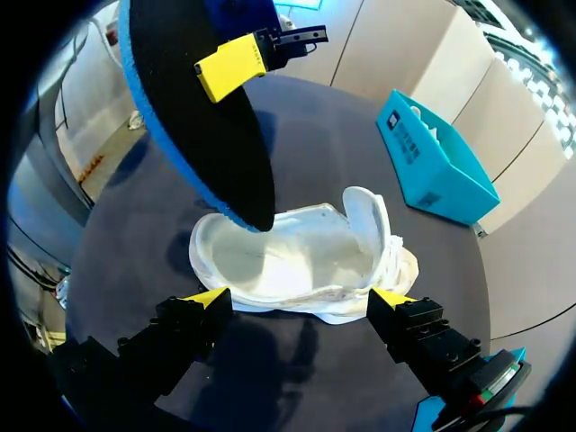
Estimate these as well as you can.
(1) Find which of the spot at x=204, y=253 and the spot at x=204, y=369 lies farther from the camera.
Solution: the spot at x=204, y=369
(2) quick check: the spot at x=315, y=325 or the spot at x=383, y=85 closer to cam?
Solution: the spot at x=315, y=325
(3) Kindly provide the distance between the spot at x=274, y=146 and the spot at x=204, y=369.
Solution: 39.7 cm
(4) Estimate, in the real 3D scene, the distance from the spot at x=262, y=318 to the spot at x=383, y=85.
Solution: 178.2 cm
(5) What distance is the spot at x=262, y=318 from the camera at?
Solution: 20.8 cm
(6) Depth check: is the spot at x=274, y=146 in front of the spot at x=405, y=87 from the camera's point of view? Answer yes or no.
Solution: yes
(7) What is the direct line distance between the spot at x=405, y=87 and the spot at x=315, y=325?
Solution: 171.3 cm
